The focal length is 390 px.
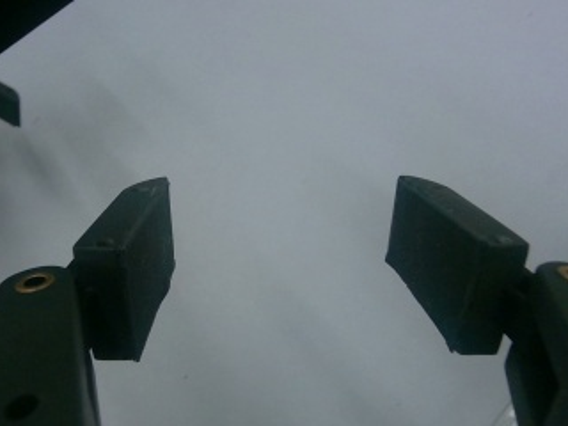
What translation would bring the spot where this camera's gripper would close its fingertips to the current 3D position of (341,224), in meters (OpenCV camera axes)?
(0.034, 0.000, 0.124)

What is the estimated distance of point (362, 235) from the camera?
0.757 feet

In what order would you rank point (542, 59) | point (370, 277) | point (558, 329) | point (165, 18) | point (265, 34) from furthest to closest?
1. point (165, 18)
2. point (265, 34)
3. point (542, 59)
4. point (370, 277)
5. point (558, 329)

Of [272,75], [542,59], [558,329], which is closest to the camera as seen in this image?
[558,329]

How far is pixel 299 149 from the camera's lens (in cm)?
27.0

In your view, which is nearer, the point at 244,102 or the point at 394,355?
the point at 394,355

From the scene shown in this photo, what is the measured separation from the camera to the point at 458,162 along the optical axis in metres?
0.24

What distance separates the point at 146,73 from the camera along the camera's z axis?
1.151ft

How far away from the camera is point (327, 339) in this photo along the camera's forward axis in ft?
0.68

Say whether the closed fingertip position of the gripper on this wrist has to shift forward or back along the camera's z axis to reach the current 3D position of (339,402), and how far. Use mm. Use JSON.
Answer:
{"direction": "forward", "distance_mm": 79}

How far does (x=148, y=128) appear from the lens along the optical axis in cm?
31.5

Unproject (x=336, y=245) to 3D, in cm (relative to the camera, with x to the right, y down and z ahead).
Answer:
(3.0, 1.9, 23.1)

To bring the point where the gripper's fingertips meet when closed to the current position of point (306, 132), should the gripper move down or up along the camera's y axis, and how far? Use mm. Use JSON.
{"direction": "up", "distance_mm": 64}

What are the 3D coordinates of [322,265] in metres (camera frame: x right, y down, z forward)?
(0.022, 0.030, 0.227)

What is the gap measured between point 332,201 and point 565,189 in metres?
0.12

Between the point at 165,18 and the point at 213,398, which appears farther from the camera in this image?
the point at 165,18

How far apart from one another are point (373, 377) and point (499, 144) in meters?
0.15

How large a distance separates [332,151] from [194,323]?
0.468 ft

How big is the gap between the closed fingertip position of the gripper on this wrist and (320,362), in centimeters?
11.6

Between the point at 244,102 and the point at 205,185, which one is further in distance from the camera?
the point at 244,102

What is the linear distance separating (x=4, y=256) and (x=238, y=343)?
0.21m

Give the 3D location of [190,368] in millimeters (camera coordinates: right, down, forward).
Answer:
(-53, 88, 214)

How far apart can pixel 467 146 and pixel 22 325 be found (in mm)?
248

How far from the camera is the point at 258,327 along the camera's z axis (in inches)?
8.56

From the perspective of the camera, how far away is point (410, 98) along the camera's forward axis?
0.27m

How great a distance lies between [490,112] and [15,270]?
1.148ft

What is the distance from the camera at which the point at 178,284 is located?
0.24 meters
